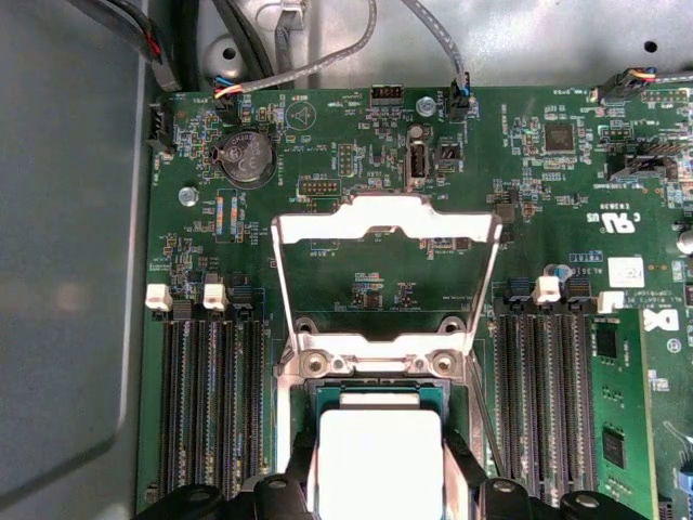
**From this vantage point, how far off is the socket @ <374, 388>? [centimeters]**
about 15.2 centimeters

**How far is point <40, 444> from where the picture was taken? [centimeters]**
about 11.5 centimeters

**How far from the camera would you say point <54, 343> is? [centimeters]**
about 12.1 centimeters

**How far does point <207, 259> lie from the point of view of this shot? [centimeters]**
about 16.7 centimeters

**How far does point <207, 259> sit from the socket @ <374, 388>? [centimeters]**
about 8.0 centimeters

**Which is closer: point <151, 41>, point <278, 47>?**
point <151, 41>

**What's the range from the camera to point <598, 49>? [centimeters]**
about 18.5 centimeters

